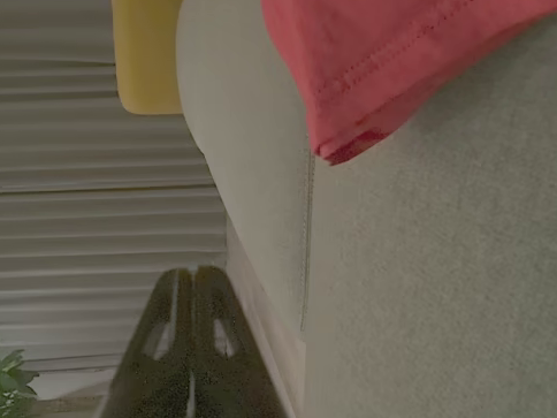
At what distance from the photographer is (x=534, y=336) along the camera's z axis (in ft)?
0.59

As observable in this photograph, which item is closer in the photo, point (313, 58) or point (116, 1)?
point (313, 58)

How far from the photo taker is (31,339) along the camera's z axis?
13.115 ft

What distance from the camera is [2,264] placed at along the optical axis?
3798mm

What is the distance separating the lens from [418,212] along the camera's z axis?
0.25 meters

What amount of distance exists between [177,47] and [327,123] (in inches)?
99.11

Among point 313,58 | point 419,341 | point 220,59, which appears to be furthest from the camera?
point 220,59

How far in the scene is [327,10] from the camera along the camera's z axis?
0.20 m

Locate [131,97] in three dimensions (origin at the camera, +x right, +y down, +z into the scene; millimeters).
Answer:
(-744, -569, 2829)

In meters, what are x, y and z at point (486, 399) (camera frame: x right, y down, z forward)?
(0.070, 0.065, 0.203)

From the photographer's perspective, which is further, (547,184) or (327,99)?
(327,99)

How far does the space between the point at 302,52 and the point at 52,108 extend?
371.7 cm

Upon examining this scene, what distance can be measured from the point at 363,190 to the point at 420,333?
8.9cm

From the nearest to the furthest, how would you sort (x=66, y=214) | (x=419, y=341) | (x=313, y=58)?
(x=313, y=58), (x=419, y=341), (x=66, y=214)

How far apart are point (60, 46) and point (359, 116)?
3686 millimetres

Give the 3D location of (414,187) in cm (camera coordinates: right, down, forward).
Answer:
(5.6, -0.9, 24.8)

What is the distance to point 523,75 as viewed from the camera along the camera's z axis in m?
0.18

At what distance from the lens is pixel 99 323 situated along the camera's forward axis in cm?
406.9

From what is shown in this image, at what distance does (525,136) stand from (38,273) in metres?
4.12

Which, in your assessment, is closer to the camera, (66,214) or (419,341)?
(419,341)

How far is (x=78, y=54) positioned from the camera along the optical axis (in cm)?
350.4

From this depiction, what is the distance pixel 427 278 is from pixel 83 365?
436.0 cm

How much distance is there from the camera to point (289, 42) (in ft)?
0.77
